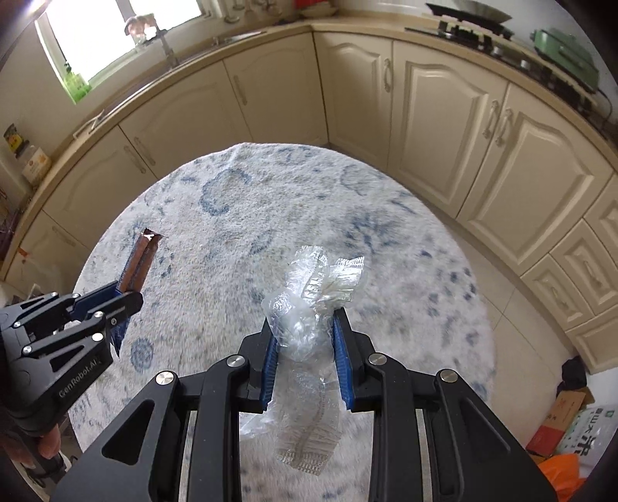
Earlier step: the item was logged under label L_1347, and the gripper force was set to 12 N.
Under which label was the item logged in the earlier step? Label L_1347
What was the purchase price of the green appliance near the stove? The photo cannot show what the green appliance cost.
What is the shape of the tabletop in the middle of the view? The tabletop is round.
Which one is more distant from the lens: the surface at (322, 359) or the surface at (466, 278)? surface at (466, 278)
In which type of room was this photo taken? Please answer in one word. Kitchen
